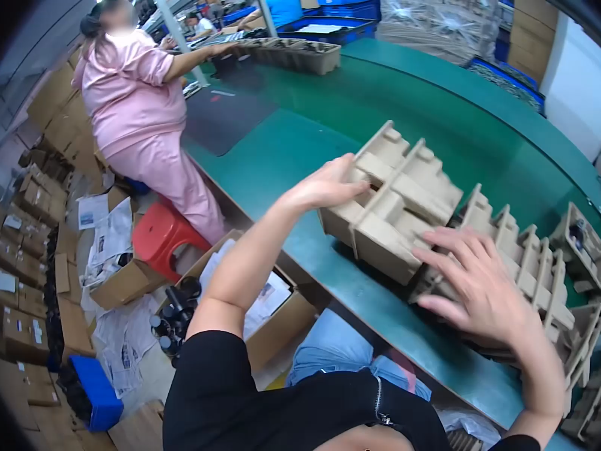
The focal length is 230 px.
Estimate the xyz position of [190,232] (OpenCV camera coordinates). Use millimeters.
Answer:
(-539, 30, 1035)

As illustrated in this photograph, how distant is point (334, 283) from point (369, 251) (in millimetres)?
106

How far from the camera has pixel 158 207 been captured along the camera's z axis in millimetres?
1092

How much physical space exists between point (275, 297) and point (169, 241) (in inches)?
22.88

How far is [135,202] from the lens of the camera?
1893 mm

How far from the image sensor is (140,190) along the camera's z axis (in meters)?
1.921

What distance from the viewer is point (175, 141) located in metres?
0.752

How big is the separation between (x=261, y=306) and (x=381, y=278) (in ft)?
1.835

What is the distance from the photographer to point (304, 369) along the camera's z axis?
1.587ft

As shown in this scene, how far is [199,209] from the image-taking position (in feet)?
3.166

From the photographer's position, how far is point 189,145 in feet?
2.691

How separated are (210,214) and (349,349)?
0.829 metres

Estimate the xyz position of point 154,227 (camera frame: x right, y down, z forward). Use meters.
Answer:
(-0.747, 0.009, 1.011)

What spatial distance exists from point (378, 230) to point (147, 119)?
2.661 feet

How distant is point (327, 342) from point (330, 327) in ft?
0.149

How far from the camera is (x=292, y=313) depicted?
2.667 feet

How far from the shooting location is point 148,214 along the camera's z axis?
42.40 inches

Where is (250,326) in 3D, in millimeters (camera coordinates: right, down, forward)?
(-195, 386, 814)
